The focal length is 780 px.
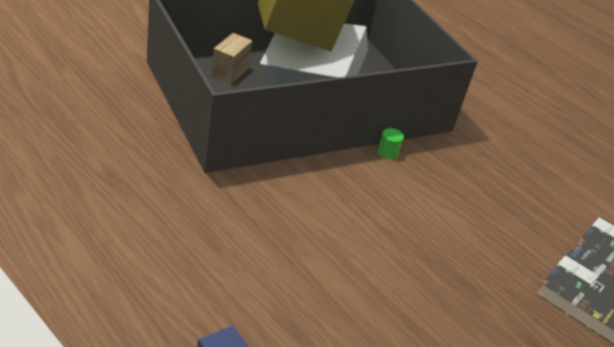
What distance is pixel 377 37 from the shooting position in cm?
126.3

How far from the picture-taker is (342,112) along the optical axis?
1008 millimetres

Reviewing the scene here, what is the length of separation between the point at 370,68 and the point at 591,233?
0.423m

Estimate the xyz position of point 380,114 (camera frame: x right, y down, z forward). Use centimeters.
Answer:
(9.8, -7.9, 104.2)

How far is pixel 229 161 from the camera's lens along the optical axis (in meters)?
0.978

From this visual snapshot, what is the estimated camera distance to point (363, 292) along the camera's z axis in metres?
0.864

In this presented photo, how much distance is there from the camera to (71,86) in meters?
1.065

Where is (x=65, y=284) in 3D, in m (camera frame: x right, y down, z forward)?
(-0.252, 0.116, 0.802)

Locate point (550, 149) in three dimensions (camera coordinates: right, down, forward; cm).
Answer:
(35.1, -3.5, 113.8)

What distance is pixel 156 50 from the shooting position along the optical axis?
3.548 ft

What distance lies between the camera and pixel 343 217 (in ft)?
3.125

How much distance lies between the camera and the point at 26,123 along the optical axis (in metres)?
0.988

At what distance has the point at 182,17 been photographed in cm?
111.2

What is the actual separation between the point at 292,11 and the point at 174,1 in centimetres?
18.8
